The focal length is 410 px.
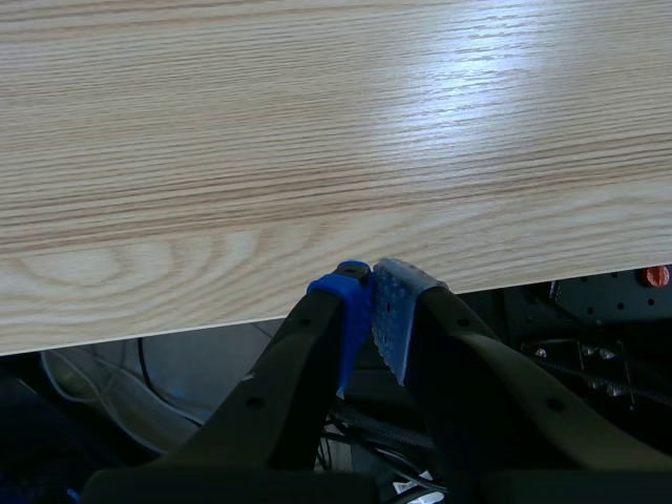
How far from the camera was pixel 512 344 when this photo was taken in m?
0.376

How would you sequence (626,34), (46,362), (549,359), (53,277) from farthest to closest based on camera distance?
(46,362), (549,359), (626,34), (53,277)

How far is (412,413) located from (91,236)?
30.9 centimetres

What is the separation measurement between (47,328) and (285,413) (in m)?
0.131

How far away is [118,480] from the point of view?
44 mm

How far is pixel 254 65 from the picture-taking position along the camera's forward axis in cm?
16.4

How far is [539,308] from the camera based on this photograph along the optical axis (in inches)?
14.94

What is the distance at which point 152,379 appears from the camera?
850mm

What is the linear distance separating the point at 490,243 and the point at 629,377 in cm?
27.5

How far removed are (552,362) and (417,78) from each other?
11.97 inches

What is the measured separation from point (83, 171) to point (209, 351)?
0.757 meters

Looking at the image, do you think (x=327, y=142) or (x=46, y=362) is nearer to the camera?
(x=327, y=142)

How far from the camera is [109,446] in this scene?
77.2 cm

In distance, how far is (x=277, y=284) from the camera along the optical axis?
6.16 inches

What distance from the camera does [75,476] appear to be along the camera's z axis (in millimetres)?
722

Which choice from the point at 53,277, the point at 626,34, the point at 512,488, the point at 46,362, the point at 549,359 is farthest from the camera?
the point at 46,362

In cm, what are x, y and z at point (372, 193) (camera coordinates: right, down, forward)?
(1.3, -2.6, 16.2)

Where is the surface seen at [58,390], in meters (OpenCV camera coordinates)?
(-0.548, 0.254, 0.797)

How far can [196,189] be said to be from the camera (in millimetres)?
159

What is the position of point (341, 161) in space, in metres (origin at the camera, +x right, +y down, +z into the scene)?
(0.001, -0.039, 0.162)

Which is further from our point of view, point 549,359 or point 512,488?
point 549,359

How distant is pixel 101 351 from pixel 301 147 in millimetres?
869

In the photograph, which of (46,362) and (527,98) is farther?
(46,362)
